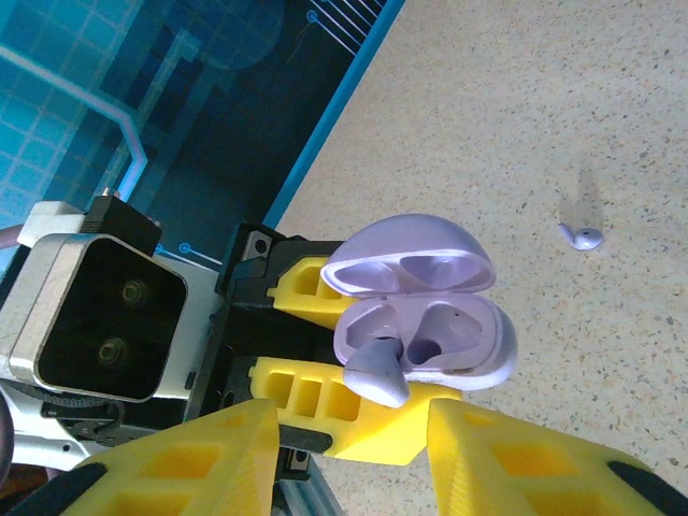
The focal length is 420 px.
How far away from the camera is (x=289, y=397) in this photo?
0.128 meters

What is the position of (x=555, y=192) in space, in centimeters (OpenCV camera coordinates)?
(16.2, -5.4, 32.3)

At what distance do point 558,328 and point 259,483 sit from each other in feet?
0.852

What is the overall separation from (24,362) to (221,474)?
72 mm

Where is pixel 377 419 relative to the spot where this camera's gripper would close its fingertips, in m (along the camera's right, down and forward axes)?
(0.007, 0.008, 0.021)

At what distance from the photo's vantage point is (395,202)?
1.537 feet

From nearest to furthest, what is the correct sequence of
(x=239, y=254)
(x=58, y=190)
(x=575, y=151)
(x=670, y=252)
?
1. (x=239, y=254)
2. (x=670, y=252)
3. (x=575, y=151)
4. (x=58, y=190)

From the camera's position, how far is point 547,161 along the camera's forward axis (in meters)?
0.339

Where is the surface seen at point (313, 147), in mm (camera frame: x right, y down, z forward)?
(-55, -195, 718)

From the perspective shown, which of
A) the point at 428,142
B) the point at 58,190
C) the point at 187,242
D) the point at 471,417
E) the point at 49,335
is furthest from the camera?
the point at 187,242

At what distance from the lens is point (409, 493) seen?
0.315m

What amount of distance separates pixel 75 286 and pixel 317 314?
0.227 feet

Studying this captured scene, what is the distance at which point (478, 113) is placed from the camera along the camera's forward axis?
1.389 ft

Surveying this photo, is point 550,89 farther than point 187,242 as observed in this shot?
No

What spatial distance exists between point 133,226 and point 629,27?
1.291 ft

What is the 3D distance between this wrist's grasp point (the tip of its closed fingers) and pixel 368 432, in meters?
0.025

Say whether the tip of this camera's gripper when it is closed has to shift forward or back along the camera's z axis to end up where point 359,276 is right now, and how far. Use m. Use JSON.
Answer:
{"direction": "forward", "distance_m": 0.026}

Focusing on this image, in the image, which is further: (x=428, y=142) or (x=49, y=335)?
(x=428, y=142)

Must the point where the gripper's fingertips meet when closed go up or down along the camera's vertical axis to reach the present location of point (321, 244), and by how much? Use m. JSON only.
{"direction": "up", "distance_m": 0.041}

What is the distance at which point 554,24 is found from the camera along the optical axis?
0.393 meters

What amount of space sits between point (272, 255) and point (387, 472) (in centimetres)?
25.8

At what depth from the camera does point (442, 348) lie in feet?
0.351

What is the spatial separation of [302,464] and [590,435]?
177mm

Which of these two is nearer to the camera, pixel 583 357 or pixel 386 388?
pixel 386 388

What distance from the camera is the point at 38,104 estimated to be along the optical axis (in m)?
0.552

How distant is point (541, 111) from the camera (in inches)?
14.34

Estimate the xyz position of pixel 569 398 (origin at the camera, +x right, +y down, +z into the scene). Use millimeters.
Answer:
(139, 85, 260)
